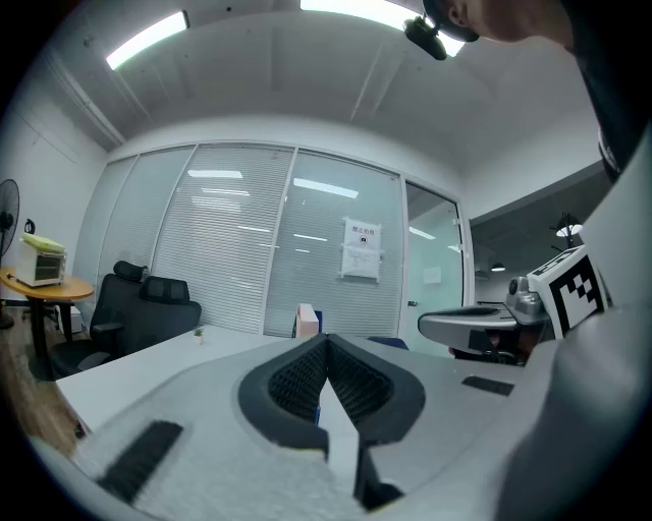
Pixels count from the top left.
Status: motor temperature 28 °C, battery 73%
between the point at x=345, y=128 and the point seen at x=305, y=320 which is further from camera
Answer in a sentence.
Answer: The point at x=345, y=128 is deeper.
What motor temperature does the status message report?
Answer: The motor temperature is 28 °C.
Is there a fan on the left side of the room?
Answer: Yes, there is.
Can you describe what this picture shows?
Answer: A fisheye view of an office shows dark gripper fingers over a white table, with black chairs, a small round table and glass partitions with blinds behind, and part of a person at the top right.
